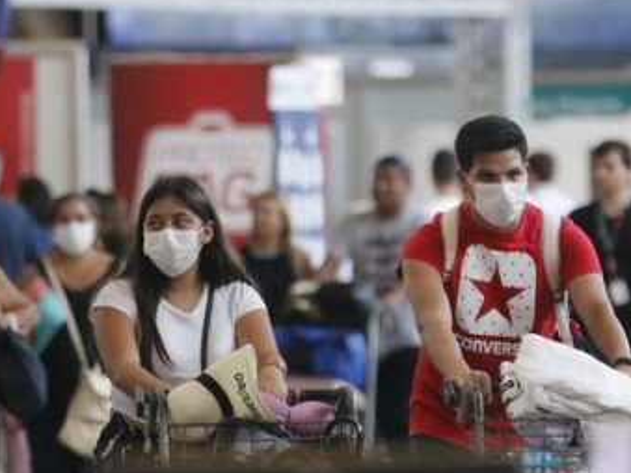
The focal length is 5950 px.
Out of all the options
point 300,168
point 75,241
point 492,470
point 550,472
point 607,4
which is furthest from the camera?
point 607,4

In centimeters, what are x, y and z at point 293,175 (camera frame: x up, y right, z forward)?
(38, -14, 3694)

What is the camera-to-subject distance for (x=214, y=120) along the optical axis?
3920 centimetres

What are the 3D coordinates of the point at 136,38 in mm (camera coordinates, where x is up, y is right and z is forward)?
(1642, -1479, 49391)

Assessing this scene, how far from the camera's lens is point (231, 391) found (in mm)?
13718

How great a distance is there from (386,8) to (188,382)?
26829mm

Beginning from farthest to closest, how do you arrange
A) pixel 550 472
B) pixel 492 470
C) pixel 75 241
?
pixel 75 241 → pixel 550 472 → pixel 492 470

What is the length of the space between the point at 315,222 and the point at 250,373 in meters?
23.3

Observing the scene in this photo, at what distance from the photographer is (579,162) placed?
42.7 m

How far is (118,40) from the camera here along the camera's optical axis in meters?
49.2

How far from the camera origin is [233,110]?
3928cm

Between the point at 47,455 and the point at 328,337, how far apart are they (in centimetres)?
484

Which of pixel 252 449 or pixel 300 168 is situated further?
pixel 300 168

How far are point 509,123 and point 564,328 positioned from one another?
60 cm

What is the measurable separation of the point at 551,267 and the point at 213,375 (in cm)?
119

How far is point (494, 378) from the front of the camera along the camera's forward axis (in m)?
14.4

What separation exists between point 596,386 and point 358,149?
36.8 metres

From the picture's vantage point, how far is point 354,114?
50.6 meters

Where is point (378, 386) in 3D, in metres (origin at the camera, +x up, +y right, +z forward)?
(-0.66, 0.28, 26.26)

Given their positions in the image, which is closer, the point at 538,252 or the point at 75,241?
the point at 538,252

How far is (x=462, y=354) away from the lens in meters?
14.4

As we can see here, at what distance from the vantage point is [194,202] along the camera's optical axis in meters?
15.0

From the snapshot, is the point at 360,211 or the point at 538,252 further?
the point at 360,211
